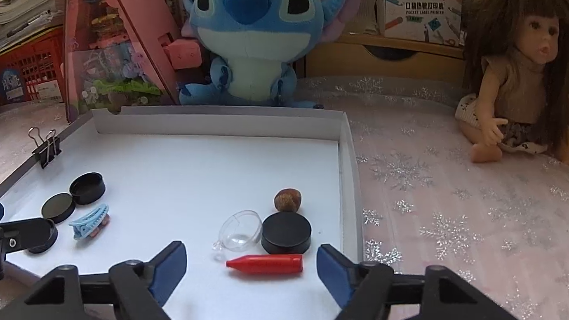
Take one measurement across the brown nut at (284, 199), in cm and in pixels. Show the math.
True size ≈ 1.9 cm
Opposite edges: (274, 199), (301, 200)
Size in the image = √((301 - 274)² + (200 - 199)²) = 27 px
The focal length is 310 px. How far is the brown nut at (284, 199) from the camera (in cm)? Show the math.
Distance from the camera = focal length × true size / size in the image = 310 × 1.9 / 27 = 21.8 cm
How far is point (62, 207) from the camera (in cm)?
22.5
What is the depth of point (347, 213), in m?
0.20
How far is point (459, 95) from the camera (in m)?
0.35
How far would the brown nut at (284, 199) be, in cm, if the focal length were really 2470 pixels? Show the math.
Distance from the camera = focal length × true size / size in the image = 2470 × 1.9 / 27 = 173.8 cm
